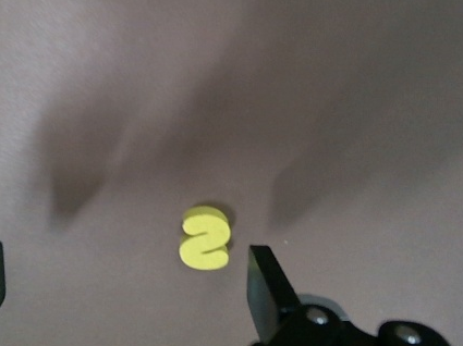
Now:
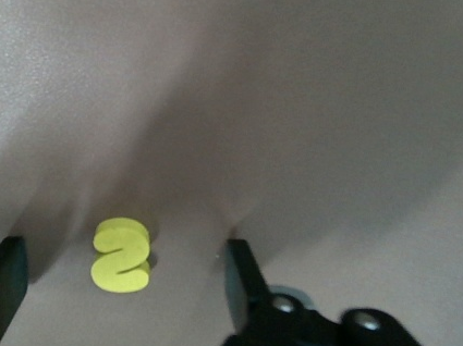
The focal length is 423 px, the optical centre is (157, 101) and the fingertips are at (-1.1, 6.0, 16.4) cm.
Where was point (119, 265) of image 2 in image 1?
[203, 246]
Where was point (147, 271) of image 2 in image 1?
[227, 252]
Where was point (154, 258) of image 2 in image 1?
[232, 240]
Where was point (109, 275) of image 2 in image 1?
[195, 255]
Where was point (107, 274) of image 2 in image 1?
[193, 254]
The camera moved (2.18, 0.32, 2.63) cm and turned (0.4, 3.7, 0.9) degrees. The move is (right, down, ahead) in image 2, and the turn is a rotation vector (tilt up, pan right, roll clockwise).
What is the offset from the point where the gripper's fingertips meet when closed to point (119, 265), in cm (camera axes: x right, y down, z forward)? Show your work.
Match in image 1: (203, 246)
Lens distortion: small
Without the rotation = (203, 246) rotated by (-0.4, -3.7, -0.9) degrees = (178, 248)
Parallax in x = 178 - 119 = 59 px
Pixels from centre = 178 - 157 = 21 px
Depth = (focal length * move right - pixels from centre * move ahead) / parallax = (423 * 2.18 - 21 * 2.63) / 59 = (922.14 - 55.23) / 59 = 866.91 / 59 = 14.7 cm
Right of the camera = (x - centre x) * depth / focal length = (119 - 157) * 14.7 / 423 = -1.3 cm
Down from the camera = (y - centre y) * depth / focal length = (265 - 101) * 14.7 / 423 = 5.7 cm
From the fingertips = (right, down, depth) - fingertips = (-1.3, 5.7, 14.7) - (-1.1, 6.0, 16.4) = (-0.2, -0.3, -1.7) cm
Between the fingers? yes
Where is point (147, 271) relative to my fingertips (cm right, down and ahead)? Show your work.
Match in image 1: (227, 252)
Lens distortion: small
Without the rotation = (227, 252) rotated by (-0.4, -3.7, -0.9) degrees = (202, 253)
Parallax in x = 202 - 147 = 55 px
Pixels from centre = 202 - 157 = 45 px
Depth = (focal length * move right - pixels from centre * move ahead) / parallax = (423 * 2.18 - 45 * 2.63) / 55 = (922.14 - 118.35) / 55 = 803.79 / 55 = 14.6 cm
Right of the camera = (x - centre x) * depth / focal length = (147 - 157) * 14.6 / 423 = -0.3 cm
Down from the camera = (y - centre y) * depth / focal length = (271 - 101) * 14.6 / 423 = 5.9 cm
From the fingertips = (right, down, depth) - fingertips = (-0.3, 5.9, 14.6) - (-1.1, 6.0, 16.4) = (0.8, -0.1, -1.8) cm
Between the fingers? yes
